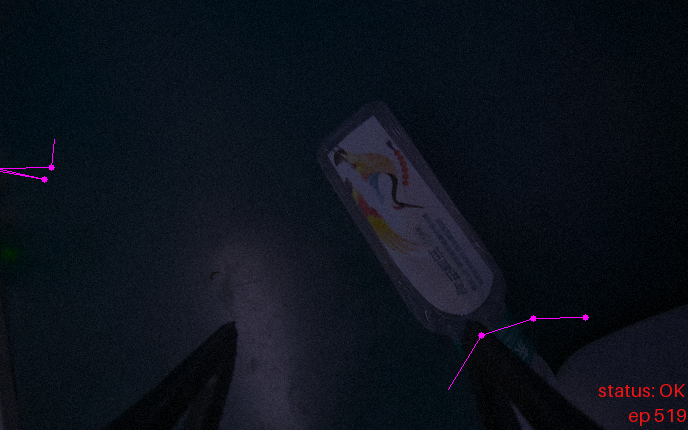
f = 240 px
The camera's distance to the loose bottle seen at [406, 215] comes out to 136 millimetres.
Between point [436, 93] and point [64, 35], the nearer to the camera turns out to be point [436, 93].
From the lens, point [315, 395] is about 195 millimetres away.
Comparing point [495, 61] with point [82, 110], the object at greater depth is point [82, 110].
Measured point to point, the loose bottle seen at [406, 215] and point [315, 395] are 162 millimetres apart.
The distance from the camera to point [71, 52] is 266 millimetres.
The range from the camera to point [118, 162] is 242 millimetres.
